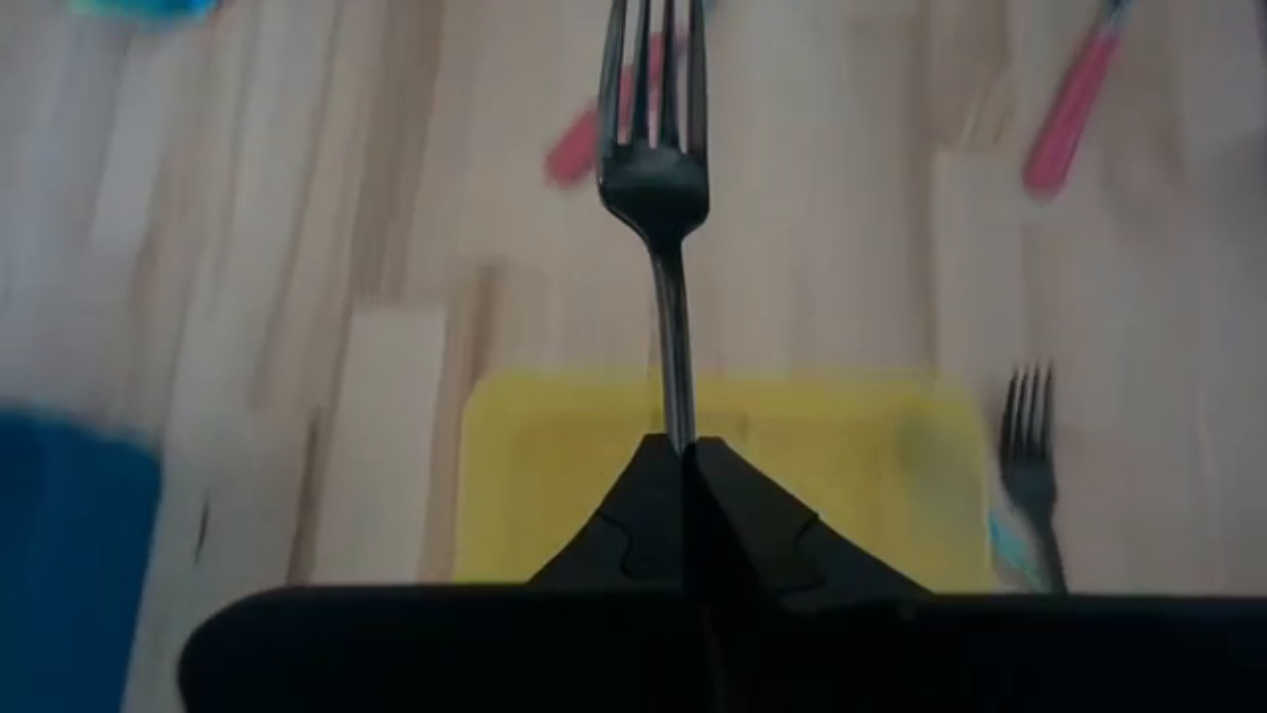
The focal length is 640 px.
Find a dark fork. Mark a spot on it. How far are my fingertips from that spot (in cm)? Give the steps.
Where the fingertips would meet: pixel (697, 474), depth ≈ 11.0 cm
Dark fork: pixel (1026, 466), depth ≈ 29.8 cm
Ahead = object depth - fingertip depth = 29.8 - 11.0 = 18.8 cm
Right of the fingertips ≈ 17.2 cm
Down from the fingertips ≈ 3.0 cm
Total distance = √(ahead² + right² + down²) = √(18.8² + 17.2² + 3.0²) = 25.7 cm
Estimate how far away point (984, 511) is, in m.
0.29
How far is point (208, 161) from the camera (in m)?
0.29
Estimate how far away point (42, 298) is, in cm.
27.7
